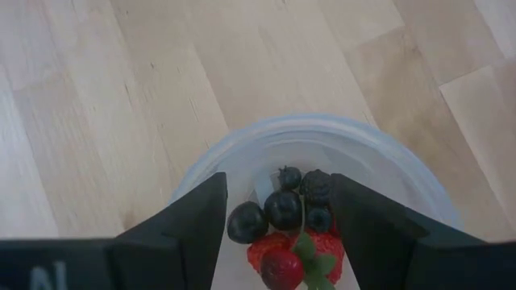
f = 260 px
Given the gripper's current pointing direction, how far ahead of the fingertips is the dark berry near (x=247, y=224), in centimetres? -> ~2.1 centimetres
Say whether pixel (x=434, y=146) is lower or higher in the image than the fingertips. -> higher
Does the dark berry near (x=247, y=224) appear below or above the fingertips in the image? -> below
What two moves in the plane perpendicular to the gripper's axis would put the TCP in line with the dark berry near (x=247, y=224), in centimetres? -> left by 1.6 centimetres, down by 3.5 centimetres
